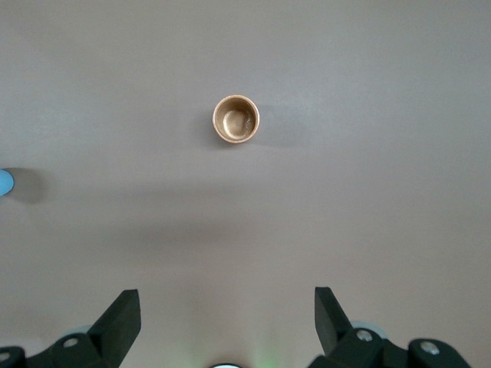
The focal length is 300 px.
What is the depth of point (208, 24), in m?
0.601
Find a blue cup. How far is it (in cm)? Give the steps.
Pixel: (3, 182)
Endpoints: (7, 171), (7, 192)
Size in the image = 192 − 171 = 21 px
True size ≈ 4.7 cm
Distance = focal length × true size / size in the image = 300 × 4.7 / 21 = 67.1 cm
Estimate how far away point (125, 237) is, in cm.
67.2
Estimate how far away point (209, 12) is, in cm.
59.8
